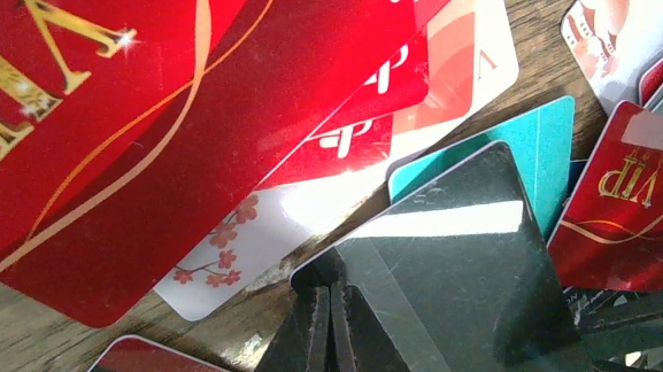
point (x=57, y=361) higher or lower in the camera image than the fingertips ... lower
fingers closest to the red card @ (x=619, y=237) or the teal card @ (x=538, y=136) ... teal card
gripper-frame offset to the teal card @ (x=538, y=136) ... 1.9 inches to the right; 1.2 inches up; 1.0 inches forward
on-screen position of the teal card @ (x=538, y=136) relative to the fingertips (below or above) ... above
